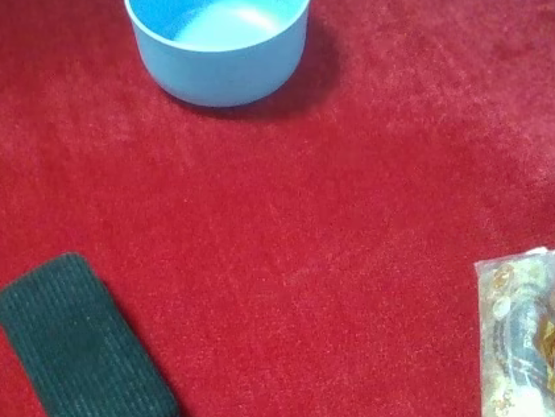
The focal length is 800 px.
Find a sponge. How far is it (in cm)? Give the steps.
Pixel: (86, 363)
Opposite edges: (35, 391), (135, 333)
Size in pixels = sqrt((135 - 35)^2 + (391 - 333)^2) = 116 px
Actual size: about 5.4 cm
Depth = focal length * actual size / size in pixels = 800 * 5.4 / 116 = 37.2 cm
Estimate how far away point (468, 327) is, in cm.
42.0
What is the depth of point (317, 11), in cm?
56.1
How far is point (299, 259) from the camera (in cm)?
44.7
